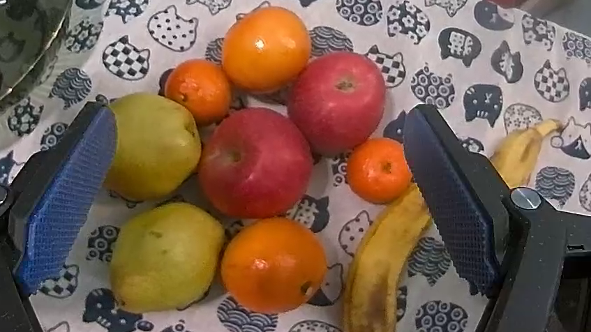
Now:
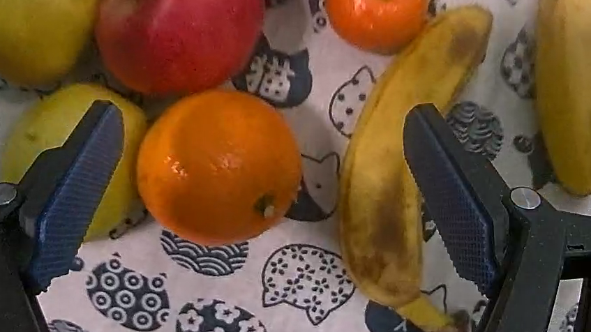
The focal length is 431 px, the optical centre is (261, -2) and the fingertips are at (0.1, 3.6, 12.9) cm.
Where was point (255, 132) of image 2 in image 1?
[303, 244]
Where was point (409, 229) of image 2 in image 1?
[389, 310]
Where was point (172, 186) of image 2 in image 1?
[253, 272]
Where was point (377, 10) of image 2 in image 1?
[382, 178]
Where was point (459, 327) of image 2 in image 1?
out of view
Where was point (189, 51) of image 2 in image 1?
[271, 193]
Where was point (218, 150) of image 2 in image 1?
[284, 253]
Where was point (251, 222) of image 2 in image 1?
[297, 297]
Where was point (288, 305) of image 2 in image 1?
out of view
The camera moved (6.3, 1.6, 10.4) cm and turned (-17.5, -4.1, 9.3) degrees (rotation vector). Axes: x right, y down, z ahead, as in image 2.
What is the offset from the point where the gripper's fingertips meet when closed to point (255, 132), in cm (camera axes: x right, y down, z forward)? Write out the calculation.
In image 1: (303, 244)
Lens distortion: too large to triangulate
Estimated depth ≈ 15.1 cm
Right of the camera ≈ -0.2 cm
Down from the camera ≈ 4.9 cm
Offset = (right, down, depth) - fingertips = (-0.2, 4.9, 15.1) - (0.1, 3.6, 12.9) = (-0.3, 1.3, 2.2) cm
Between the fingers? no
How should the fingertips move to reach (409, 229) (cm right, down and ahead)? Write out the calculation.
In image 1: (389, 310)
Lens distortion: too large to triangulate
Estimated depth ≈ 14.6 cm
Right of the camera ≈ 5.9 cm
Down from the camera ≈ 9.2 cm
Offset = (right, down, depth) - fingertips = (5.9, 9.2, 14.6) - (0.1, 3.6, 12.9) = (5.8, 5.6, 1.7) cm
Between the fingers? no
